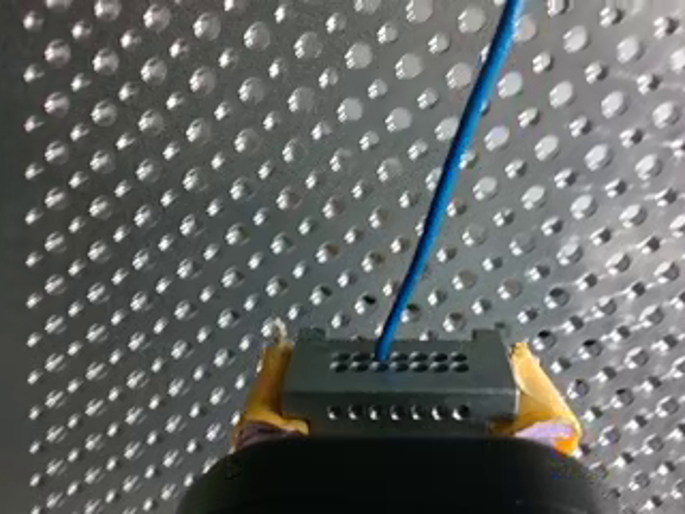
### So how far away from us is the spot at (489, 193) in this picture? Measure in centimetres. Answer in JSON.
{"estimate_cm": 26.2}

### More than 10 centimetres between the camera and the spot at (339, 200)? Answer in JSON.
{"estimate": true}

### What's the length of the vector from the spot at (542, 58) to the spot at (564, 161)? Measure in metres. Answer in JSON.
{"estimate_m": 0.040}

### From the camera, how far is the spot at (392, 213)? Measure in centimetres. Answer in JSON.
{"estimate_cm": 27.0}

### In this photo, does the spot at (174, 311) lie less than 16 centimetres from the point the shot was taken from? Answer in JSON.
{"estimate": false}

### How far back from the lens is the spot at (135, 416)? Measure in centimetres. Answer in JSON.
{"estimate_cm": 32.4}

